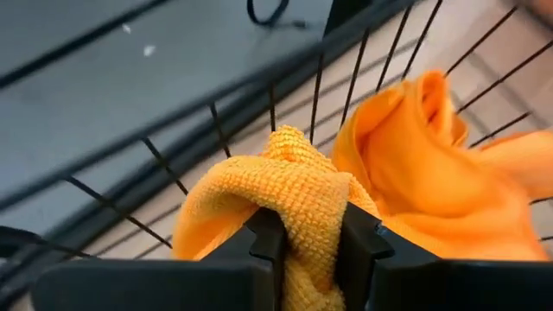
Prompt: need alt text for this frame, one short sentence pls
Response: A black gripper holds an orange cloth beside a black wire basket, with more orange fabric nearby.

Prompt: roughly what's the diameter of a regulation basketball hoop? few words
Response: About 46 cm (18 inches)

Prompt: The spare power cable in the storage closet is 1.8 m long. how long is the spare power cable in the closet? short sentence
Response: The spare power cable is 1.8 m long.

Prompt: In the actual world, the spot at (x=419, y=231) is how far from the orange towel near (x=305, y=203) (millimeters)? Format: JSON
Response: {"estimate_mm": 143}

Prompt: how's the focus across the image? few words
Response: Soft overall, background blurry

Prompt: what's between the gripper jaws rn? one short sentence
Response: A bunched-up piece of textured orange cloth is between the jaws.

